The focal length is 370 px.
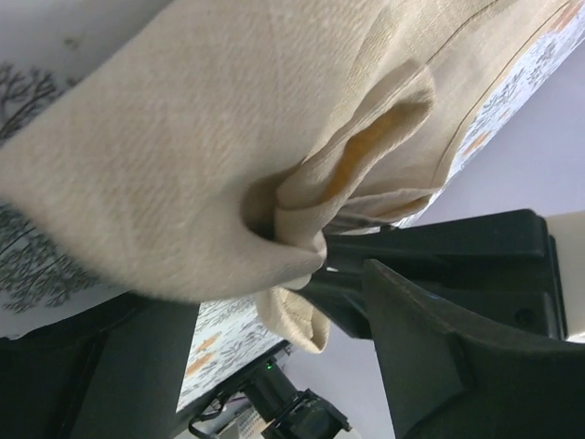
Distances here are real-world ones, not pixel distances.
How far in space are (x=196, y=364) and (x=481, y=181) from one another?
52.1 centimetres

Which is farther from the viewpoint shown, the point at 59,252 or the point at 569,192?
the point at 569,192

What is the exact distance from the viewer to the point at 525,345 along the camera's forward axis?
6.2 cm

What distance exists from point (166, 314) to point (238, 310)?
0.149m

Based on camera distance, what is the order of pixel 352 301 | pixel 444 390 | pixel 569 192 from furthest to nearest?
pixel 569 192
pixel 352 301
pixel 444 390

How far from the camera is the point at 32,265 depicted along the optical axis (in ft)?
0.293

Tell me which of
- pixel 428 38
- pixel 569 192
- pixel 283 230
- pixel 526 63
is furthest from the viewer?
pixel 569 192

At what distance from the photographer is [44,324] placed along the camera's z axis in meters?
0.109

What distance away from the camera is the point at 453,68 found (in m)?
0.203

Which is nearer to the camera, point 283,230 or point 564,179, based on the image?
point 283,230

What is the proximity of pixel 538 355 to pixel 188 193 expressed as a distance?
0.187 ft

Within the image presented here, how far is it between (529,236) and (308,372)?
2.475 ft

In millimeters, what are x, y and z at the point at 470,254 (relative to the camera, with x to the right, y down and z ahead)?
(79, 15, 162)

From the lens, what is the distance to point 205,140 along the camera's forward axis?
0.062 metres

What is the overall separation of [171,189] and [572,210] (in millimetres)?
640

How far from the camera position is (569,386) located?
0.154 ft

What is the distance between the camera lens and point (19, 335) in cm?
10.5

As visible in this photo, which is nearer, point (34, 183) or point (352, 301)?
point (34, 183)

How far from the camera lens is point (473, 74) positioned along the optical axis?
0.781ft

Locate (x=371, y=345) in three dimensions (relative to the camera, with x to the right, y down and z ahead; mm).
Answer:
(161, 257, 744)

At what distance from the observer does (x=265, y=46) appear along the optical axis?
61 mm

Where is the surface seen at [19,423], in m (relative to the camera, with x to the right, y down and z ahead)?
(-0.040, 0.030, 0.052)

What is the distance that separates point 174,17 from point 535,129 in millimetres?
632
